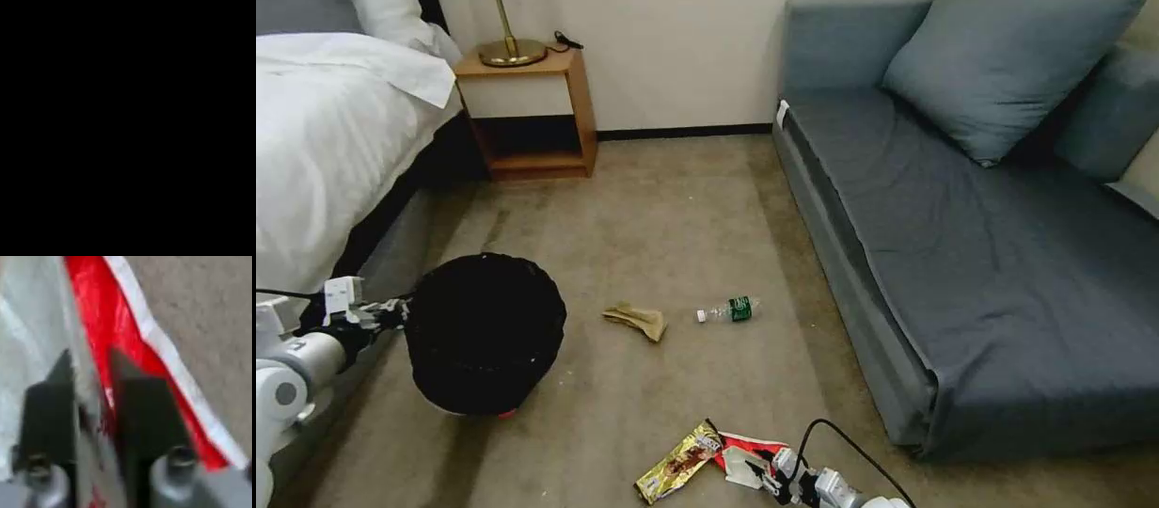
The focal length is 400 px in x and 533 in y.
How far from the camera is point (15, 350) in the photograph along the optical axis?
0.14 m

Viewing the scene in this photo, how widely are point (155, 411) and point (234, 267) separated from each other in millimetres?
129

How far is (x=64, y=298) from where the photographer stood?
5.24 inches

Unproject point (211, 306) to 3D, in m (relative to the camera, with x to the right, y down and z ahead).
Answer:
(0.041, -0.028, 0.204)

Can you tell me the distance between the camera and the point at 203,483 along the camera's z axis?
8.6cm

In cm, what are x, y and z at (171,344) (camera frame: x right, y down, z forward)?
(1.9, -1.2, 17.6)

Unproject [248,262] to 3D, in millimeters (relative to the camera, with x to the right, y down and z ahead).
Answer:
(64, -48, 223)

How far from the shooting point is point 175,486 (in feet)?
0.31

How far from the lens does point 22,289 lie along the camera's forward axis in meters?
0.14

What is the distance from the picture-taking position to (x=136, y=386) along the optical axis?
0.389 ft

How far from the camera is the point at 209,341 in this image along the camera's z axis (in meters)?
0.19

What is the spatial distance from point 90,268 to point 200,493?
0.354 ft

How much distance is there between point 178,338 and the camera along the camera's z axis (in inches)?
7.49

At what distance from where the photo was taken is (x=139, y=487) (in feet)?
0.33
